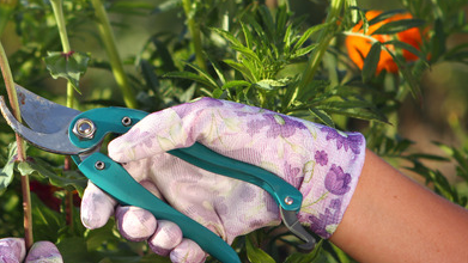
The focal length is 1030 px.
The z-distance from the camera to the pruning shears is 600mm.
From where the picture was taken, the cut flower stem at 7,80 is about 576mm away.
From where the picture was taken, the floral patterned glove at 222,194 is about 641mm away.
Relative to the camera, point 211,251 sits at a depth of 612mm.
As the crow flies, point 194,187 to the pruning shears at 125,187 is 62mm.
